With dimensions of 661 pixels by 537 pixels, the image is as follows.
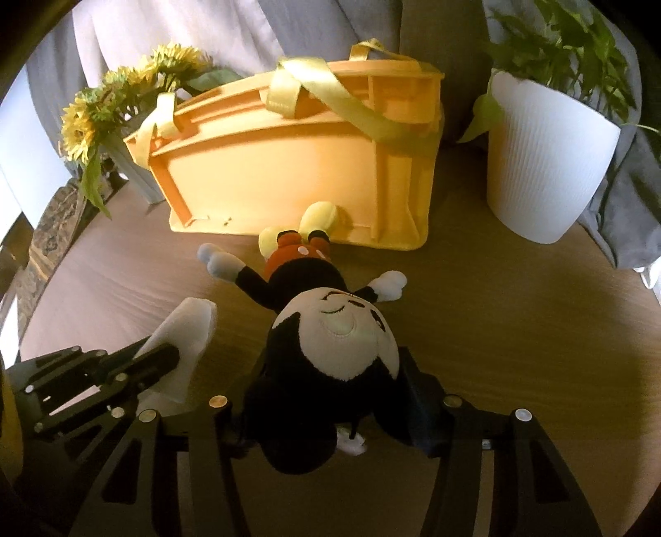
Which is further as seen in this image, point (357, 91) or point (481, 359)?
point (481, 359)

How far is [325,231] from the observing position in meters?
0.170

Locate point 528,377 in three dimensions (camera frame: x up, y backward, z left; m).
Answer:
(-0.065, -0.130, -0.135)

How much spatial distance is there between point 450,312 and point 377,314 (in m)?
0.094

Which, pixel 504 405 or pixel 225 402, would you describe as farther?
pixel 504 405

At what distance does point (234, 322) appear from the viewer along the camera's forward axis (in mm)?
183

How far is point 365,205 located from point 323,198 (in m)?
0.033

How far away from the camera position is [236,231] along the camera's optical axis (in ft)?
0.762

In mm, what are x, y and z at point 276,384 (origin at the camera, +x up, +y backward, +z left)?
(-34, -80, 19)

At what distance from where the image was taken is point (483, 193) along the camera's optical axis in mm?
248

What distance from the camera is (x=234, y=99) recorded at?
12.6 centimetres

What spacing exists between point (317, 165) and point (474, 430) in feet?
0.572

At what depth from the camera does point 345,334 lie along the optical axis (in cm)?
8.6

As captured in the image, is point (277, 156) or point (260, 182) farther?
point (260, 182)

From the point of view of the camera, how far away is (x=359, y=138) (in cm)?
13.9

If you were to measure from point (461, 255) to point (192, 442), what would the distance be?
8.62 inches

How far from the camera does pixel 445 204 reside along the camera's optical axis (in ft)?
0.788

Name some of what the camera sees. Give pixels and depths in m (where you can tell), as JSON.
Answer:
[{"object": "white ribbed plant pot", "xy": [545, 165]}, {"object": "orange basket", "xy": [289, 174], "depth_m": 0.176}, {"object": "Mickey Mouse plush", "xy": [331, 331], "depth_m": 0.086}]
